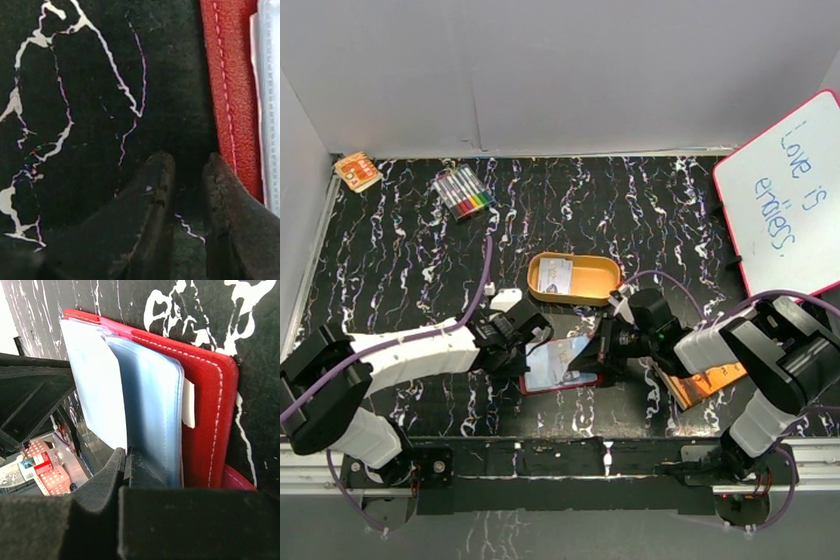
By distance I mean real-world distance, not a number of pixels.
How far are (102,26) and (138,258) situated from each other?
0.069 meters

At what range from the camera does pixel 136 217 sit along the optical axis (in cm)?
9.8

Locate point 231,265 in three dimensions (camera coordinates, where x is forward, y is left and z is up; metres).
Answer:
(0.076, -0.013, -0.018)

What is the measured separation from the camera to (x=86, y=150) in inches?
5.87

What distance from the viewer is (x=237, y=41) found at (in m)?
0.129

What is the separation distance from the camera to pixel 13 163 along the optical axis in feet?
0.498

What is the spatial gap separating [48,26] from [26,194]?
0.051 meters

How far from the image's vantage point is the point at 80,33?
13.2cm

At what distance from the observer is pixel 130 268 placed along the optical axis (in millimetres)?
74

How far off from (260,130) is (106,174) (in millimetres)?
45

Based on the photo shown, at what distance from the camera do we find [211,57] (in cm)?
13.2

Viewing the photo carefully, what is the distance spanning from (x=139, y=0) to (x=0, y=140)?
0.054 m

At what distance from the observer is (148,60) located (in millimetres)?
135

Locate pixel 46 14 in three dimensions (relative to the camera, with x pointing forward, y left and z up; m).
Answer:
(0.130, 0.022, 0.031)

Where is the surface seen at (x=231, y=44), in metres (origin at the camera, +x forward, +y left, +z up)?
(0.130, -0.023, 0.024)

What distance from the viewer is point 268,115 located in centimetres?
13.5
